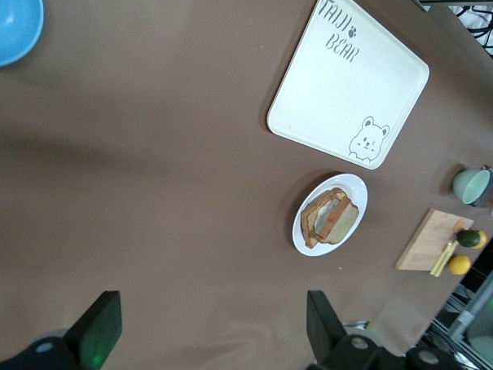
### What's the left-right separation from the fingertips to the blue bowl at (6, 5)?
left: 9.5 inches

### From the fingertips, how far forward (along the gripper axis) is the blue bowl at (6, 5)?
8.0 inches

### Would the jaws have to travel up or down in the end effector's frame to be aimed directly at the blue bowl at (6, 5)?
up

